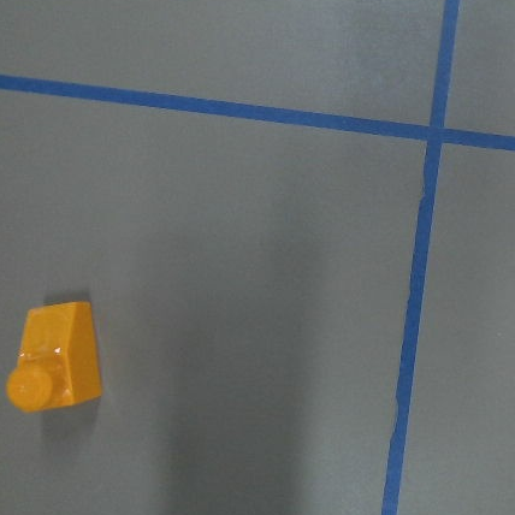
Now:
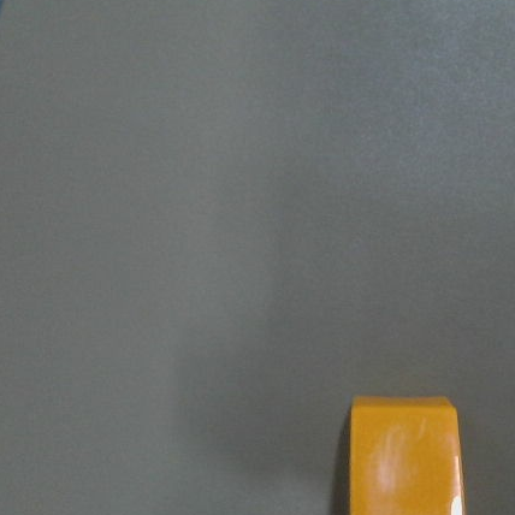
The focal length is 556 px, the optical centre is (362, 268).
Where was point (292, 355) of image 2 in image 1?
[12, 293]
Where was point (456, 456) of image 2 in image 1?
[70, 321]
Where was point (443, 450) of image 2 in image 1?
[64, 321]
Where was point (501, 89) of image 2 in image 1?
[103, 149]
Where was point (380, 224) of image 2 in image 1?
[50, 223]
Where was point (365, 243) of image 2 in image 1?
[43, 234]
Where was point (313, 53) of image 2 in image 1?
[9, 143]
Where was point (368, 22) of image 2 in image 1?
[35, 124]
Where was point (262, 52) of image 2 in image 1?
out of view
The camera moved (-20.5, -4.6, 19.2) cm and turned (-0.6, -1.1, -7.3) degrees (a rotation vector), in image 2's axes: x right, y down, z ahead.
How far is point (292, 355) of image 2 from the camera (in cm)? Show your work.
In image 1: (12, 293)
Lens distortion: small
Corrected for the turn = (12, 293) rotated by (0.6, 1.1, 7.3) degrees = (27, 243)
Disparity in x = 27 - 292 = -265 px
Pixels from centre = 27 - 362 = -335 px
Depth = (focal length × move right - pixels from centre × move ahead) / disparity = (556 × (-20.5) - (-335) × 19.2) / (-265) = (-11398 - (-6432)) / (-265) = -4966 / (-265) = 18.7 cm
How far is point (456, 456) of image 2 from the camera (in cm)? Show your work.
In image 1: (70, 321)
Lens distortion: small
Corrected for the turn = (70, 321) rotated by (0.6, 1.1, 7.3) degrees = (80, 278)
Disparity in x = 80 - 456 = -376 px
Pixels from centre = 80 - 362 = -282 px
Depth = (focal length × move right - pixels from centre × move ahead) / disparity = (556 × (-20.5) - (-282) × 19.2) / (-376) = (-11398 - (-5414.4)) / (-376) = -5983.6 / (-376) = 15.9 cm
